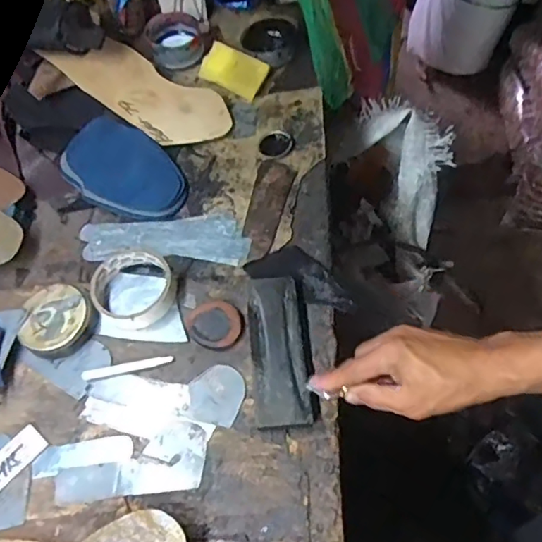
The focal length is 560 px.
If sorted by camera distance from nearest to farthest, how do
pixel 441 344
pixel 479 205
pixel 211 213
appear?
pixel 441 344 → pixel 211 213 → pixel 479 205

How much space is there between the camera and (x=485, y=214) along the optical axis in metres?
1.66

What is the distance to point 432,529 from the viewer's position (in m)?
1.21

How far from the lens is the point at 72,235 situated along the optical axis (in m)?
0.67

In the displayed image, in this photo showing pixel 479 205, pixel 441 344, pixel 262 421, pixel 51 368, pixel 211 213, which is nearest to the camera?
pixel 441 344

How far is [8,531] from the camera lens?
49.1 centimetres

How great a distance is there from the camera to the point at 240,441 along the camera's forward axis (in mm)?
505

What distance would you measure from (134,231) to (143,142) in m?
0.12

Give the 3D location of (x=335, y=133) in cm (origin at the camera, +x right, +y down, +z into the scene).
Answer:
(9.6, -20.4, 83.0)

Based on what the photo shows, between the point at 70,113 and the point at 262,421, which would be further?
the point at 70,113

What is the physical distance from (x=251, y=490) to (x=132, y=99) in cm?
49.3

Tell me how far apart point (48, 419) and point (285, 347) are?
0.24m

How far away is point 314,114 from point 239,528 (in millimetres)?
486

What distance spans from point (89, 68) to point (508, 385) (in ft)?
2.00

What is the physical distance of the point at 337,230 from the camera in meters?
0.96

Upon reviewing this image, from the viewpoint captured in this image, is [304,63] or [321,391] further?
[304,63]

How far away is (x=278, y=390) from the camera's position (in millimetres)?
510

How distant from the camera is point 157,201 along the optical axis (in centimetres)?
66.6

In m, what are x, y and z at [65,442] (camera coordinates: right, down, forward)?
(-0.195, 0.162, 0.527)

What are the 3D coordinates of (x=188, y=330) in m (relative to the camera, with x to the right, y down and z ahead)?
(-0.084, 0.061, 0.564)

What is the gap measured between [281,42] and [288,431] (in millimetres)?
532

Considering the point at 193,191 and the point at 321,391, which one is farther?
the point at 193,191

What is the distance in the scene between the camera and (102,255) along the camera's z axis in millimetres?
645
